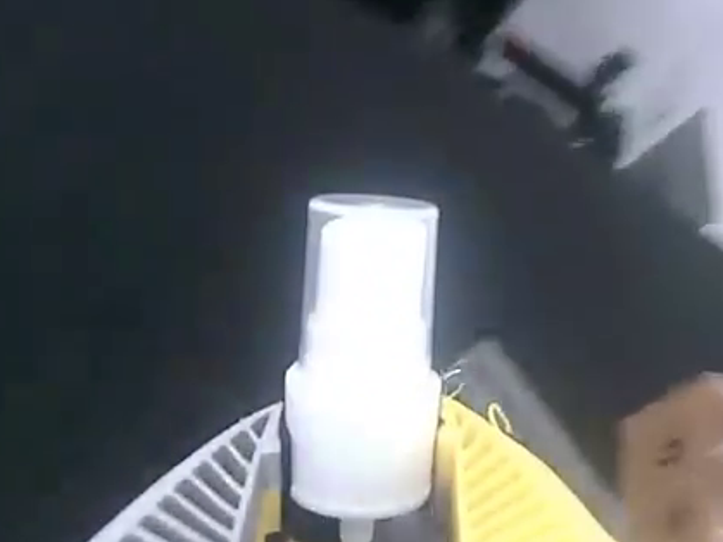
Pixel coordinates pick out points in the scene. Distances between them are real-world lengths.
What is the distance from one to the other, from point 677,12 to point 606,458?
3.980 feet

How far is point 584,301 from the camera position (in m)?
0.415

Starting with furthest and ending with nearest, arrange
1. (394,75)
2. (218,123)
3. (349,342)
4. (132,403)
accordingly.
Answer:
(394,75)
(218,123)
(132,403)
(349,342)

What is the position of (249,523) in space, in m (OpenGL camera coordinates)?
(-0.015, -0.034, -0.104)

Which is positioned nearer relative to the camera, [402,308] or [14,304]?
[402,308]

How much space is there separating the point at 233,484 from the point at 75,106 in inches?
9.99

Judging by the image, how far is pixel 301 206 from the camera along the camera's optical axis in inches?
13.87

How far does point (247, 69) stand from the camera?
1.262ft

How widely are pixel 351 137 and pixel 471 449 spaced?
28.9 cm

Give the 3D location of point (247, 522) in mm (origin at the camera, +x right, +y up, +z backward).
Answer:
(-15, -33, -103)

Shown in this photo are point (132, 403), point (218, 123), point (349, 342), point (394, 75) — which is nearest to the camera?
point (349, 342)

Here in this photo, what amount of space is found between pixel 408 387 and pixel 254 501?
29 millimetres

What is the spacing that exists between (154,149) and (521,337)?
0.189 meters

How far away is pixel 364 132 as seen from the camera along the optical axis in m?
0.402

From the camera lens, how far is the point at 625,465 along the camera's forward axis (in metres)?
0.358

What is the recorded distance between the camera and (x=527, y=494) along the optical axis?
0.356 feet

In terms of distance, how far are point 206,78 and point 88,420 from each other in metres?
0.177

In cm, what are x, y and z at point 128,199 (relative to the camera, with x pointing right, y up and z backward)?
(-9.0, 2.8, -31.1)

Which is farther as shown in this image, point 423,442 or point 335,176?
point 335,176

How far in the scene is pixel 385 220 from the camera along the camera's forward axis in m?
0.120

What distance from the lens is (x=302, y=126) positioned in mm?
382

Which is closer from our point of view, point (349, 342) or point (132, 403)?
point (349, 342)

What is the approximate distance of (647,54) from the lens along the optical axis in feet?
4.621
